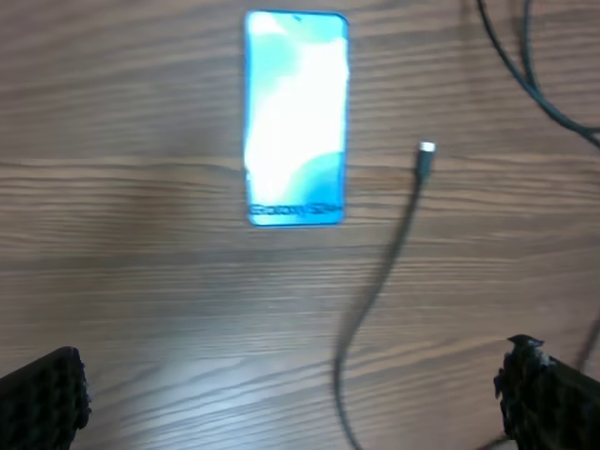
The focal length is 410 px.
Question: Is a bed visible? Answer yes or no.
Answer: No

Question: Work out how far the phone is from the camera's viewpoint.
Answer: From where the picture was taken, the phone is about 304 mm away.

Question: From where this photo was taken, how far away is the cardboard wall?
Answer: This image doesn't seem to have a cardboard wall in it.

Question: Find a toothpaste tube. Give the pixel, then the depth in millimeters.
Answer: I can't answer that: there isn't a toothpaste tube in the photo.

